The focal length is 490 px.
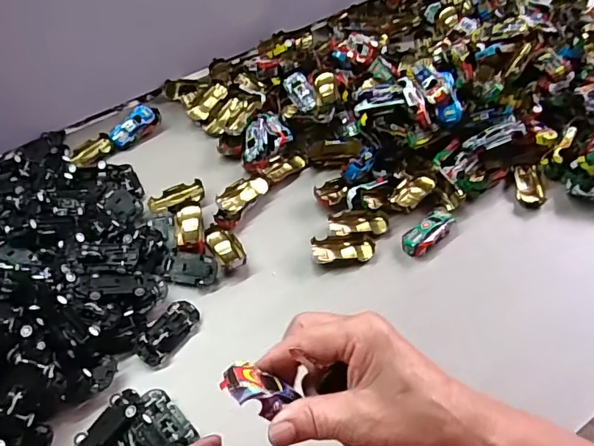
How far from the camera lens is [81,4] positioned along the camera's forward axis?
1102mm

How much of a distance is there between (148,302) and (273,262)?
0.416ft

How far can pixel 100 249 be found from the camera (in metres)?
0.456

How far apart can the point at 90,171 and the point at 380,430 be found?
44.7 cm

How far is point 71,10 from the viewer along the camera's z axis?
107.5 centimetres

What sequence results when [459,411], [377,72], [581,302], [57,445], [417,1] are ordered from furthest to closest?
[417,1] → [377,72] → [581,302] → [57,445] → [459,411]

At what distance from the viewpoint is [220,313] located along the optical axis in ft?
1.517

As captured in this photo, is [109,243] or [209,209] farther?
[209,209]

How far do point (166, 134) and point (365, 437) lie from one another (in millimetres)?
471

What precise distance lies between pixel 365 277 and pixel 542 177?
0.232 metres

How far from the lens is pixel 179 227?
0.513 m

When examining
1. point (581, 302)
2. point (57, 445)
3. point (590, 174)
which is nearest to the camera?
point (57, 445)

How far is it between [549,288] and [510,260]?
0.041 metres

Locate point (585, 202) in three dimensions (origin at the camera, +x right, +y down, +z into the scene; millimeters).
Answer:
(301, -22, 531)

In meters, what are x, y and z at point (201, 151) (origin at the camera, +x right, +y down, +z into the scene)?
(-0.118, -0.087, 0.598)

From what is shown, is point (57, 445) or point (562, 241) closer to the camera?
point (57, 445)

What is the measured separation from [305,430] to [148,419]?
0.186 meters

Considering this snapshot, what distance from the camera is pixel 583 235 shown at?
499 millimetres

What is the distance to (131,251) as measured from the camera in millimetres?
464

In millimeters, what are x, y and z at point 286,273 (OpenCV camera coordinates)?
(-11, 50, 484)

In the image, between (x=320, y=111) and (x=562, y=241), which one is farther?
(x=320, y=111)

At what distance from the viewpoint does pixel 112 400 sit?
1.326 feet

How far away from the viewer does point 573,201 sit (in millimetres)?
534
